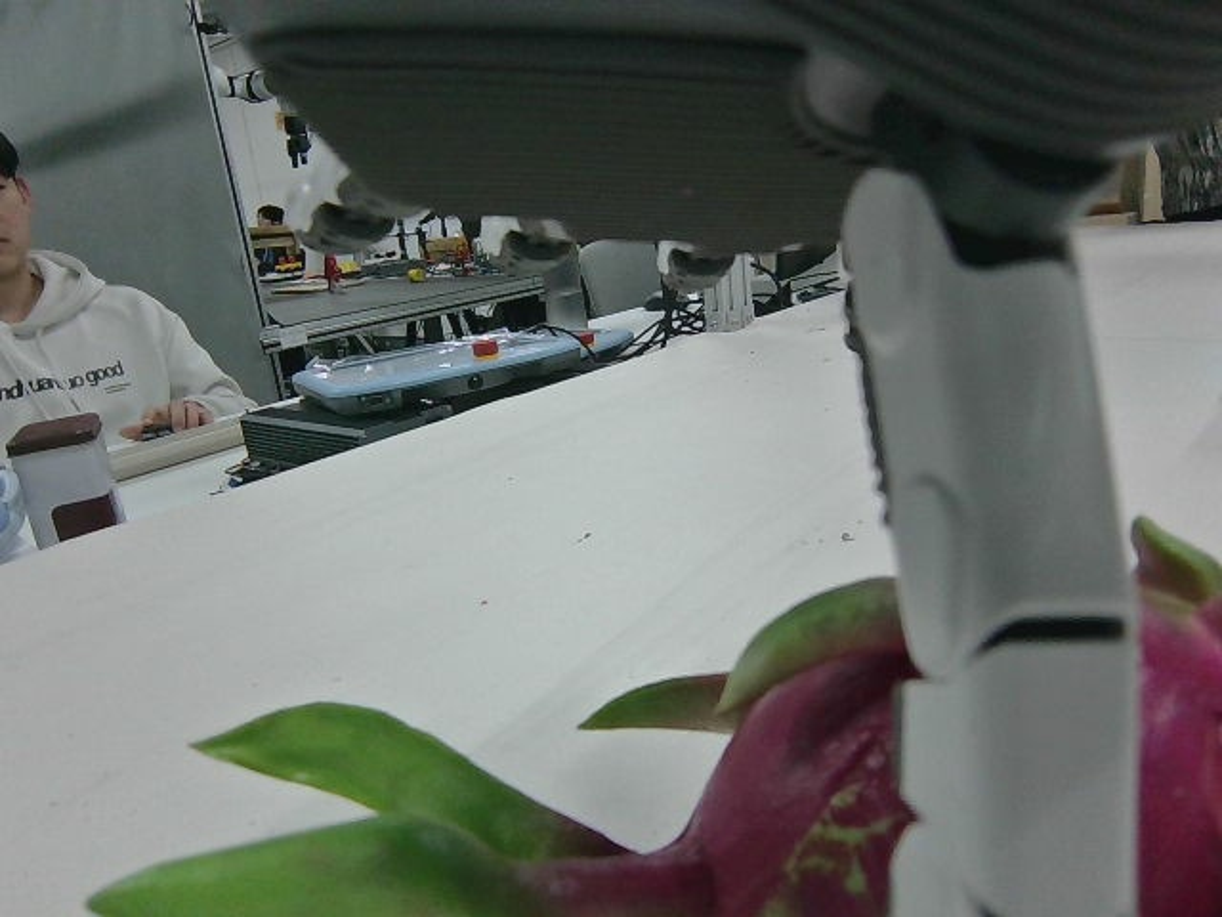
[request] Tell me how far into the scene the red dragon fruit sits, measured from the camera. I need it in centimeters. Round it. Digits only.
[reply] 12
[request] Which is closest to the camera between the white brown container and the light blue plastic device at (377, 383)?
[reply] white brown container
